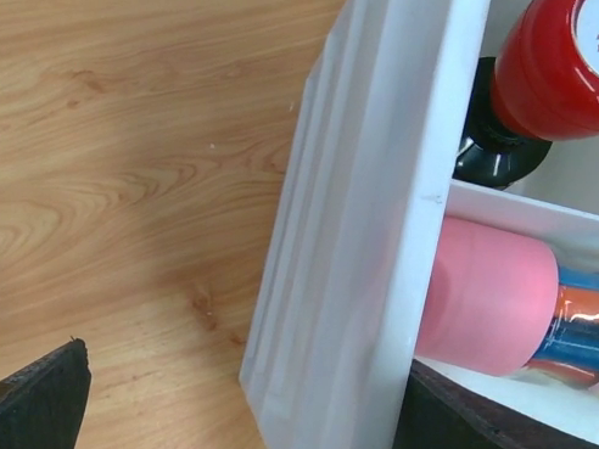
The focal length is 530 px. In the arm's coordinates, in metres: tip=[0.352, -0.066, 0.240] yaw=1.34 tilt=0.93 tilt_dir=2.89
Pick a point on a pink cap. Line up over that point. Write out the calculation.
Pink cap: pixel (492, 295)
Spot straight below the gripper: (221, 330)
Gap right in the image ≈ 0.086 m
Gap up in the image ≈ 0.018 m
Image right, in the arm's axes = (cos(yaw), sin(yaw)) = (cos(1.34), sin(1.34)) = (0.229, 0.973)
Image up, in the arm's axes = (-sin(yaw), cos(yaw)) = (-0.973, 0.229)
Move = gap right × image right + gap up × image up = 0.086 × (0.229, 0.973) + 0.018 × (-0.973, 0.229) = (0.002, 0.088) m
Target = tip + move = (0.352, -0.066) + (0.002, 0.088) = (0.354, 0.022) m
Length of the move = √(0.002² + 0.088²) = 0.088 m
Lined up before moving (within 0.02 m)? 0.088 ≥ 0.02, so no
